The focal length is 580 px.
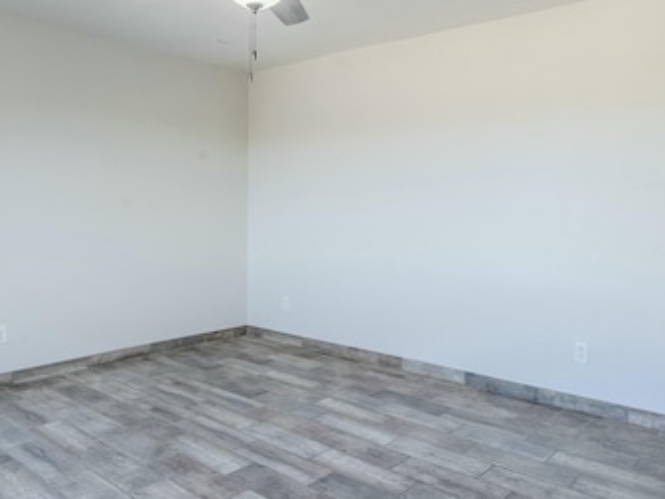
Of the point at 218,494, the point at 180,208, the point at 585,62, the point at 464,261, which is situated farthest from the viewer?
the point at 180,208

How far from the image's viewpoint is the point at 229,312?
221 inches

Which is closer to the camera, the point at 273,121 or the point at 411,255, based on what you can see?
the point at 411,255

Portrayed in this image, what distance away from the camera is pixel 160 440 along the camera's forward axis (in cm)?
320

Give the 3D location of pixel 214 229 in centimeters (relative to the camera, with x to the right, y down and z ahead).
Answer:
(-111, -20, 541)

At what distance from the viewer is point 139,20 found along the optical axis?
3977 mm

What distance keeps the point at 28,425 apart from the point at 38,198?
5.43 feet

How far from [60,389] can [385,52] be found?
11.3 ft

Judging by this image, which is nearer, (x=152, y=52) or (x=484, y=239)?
(x=484, y=239)

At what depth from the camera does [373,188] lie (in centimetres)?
469

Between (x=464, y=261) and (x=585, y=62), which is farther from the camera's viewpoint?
(x=464, y=261)

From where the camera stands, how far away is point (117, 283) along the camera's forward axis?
15.5 feet

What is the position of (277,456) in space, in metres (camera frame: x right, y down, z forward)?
(-0.28, 1.05, 3.01)

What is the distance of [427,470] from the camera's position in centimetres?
285

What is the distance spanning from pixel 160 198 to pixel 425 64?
8.16 ft

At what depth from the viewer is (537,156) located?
148 inches

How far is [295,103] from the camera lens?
5.24 m

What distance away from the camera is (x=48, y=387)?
13.4ft

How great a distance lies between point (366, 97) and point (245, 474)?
3.07m

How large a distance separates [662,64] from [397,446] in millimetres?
2608

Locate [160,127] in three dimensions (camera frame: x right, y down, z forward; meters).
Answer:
(-1.48, -1.06, 4.93)

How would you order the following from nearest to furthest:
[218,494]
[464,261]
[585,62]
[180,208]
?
1. [218,494]
2. [585,62]
3. [464,261]
4. [180,208]

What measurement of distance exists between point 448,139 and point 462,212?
55 cm
